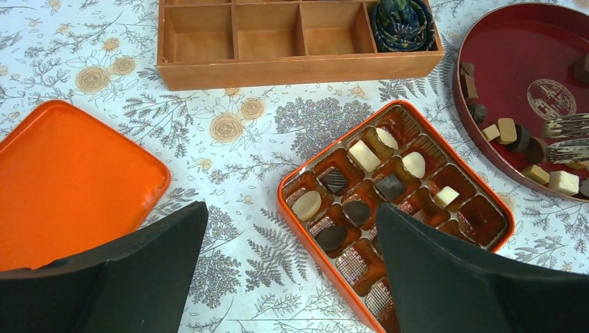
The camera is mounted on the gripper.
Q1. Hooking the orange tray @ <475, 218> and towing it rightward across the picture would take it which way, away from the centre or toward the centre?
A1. Away from the centre.

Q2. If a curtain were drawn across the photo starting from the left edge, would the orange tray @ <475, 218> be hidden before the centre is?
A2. No.

